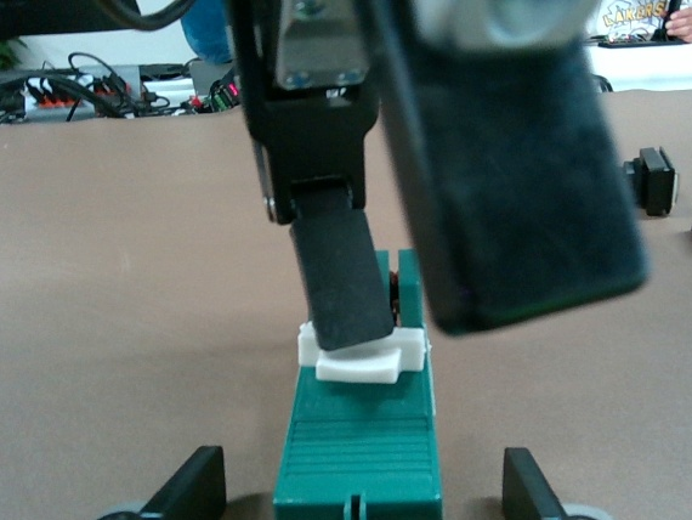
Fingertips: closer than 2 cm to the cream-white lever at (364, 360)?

Nope

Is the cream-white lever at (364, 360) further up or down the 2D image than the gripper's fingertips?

Up

